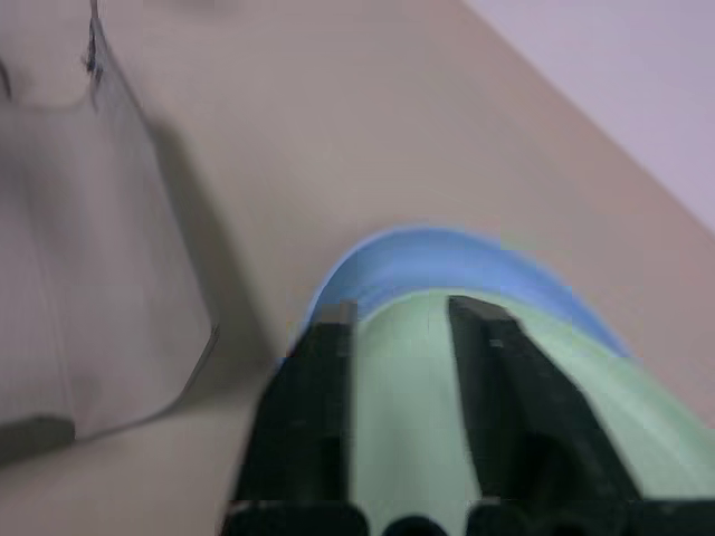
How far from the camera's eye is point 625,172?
0.485m

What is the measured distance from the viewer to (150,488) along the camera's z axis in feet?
0.421

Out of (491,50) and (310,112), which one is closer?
(310,112)

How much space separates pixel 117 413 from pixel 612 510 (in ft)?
0.440

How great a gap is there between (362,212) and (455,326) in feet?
0.518

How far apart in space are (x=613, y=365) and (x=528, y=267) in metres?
0.061

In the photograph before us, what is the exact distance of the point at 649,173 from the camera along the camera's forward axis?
517 millimetres

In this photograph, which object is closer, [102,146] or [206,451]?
[206,451]

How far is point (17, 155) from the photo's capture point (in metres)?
0.172

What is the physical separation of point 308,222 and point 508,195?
180mm

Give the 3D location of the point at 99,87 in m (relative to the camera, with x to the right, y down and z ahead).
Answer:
(-0.122, -0.088, 0.211)

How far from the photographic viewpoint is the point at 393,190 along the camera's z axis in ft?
0.886

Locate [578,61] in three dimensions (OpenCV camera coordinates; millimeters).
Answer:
(281, -257, 538)

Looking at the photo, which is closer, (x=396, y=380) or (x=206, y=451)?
(x=206, y=451)

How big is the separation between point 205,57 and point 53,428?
0.227 m

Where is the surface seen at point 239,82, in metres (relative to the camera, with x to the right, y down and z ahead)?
(-0.068, -0.115, 0.268)

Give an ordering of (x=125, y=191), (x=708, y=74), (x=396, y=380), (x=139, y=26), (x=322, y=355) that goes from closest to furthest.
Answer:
(x=322, y=355), (x=396, y=380), (x=125, y=191), (x=139, y=26), (x=708, y=74)

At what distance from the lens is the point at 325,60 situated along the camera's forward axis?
331 millimetres

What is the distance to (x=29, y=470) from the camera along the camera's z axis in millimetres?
118

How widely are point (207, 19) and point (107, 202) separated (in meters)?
0.184

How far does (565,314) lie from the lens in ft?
0.741

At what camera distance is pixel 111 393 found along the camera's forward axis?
137 millimetres

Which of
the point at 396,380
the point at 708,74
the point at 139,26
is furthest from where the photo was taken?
the point at 708,74
